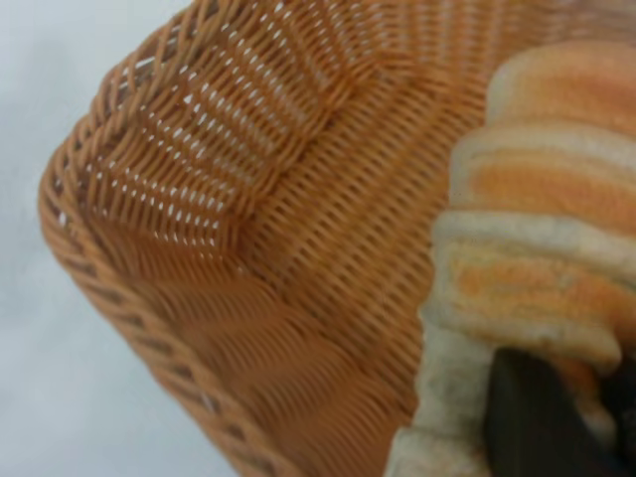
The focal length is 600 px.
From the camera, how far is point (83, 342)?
12.28 inches

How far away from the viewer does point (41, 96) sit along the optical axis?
0.366 metres

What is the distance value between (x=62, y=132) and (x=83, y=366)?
137 mm

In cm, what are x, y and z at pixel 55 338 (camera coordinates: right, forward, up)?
(-13.4, 31.7, -4.9)

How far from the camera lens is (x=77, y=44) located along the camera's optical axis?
1.213ft

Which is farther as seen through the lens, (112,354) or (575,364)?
(112,354)

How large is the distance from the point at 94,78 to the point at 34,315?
5.58 inches

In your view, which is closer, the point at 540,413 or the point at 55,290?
the point at 540,413

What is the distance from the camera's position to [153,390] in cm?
29.4

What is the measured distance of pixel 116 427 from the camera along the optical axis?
29.4 cm

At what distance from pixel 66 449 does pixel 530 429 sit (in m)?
0.265

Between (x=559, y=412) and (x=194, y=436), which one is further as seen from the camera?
(x=194, y=436)

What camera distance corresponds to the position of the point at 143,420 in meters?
0.291

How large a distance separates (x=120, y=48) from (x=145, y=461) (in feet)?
0.764

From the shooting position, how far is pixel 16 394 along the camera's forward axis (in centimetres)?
31.3

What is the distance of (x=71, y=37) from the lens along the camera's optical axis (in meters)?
0.373

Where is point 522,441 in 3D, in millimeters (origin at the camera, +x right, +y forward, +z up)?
(31, 91, -29)

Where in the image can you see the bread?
(542,229)
